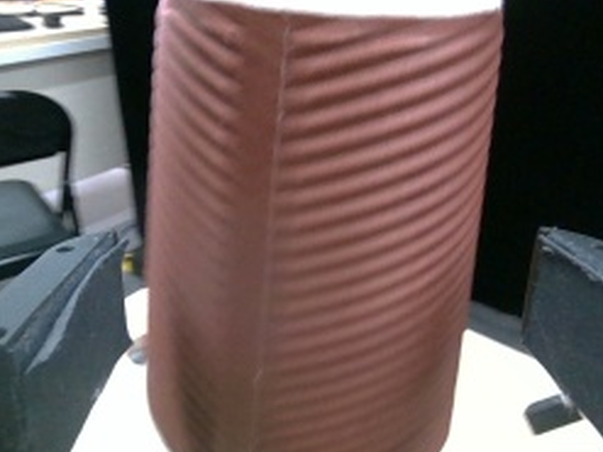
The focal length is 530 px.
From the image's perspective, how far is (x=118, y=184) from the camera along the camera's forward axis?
1965 mm

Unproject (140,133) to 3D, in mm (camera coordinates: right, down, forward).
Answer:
(-468, -268, 1502)

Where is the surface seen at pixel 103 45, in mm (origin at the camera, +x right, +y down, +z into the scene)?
(-636, -580, 1653)

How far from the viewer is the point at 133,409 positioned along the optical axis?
0.474 m

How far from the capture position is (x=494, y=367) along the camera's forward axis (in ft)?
1.853

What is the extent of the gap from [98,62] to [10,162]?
769 millimetres

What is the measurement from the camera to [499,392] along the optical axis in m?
0.535

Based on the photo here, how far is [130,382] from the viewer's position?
501mm

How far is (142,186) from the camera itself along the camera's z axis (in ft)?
5.262

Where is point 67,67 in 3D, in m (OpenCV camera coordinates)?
(-0.734, -0.496, 1.603)

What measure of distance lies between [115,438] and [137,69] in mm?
1160

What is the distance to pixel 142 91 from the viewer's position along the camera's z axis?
1.427m

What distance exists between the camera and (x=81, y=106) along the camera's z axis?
1693 millimetres

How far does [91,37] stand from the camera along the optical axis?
1.606 meters

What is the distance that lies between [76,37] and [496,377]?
1529mm
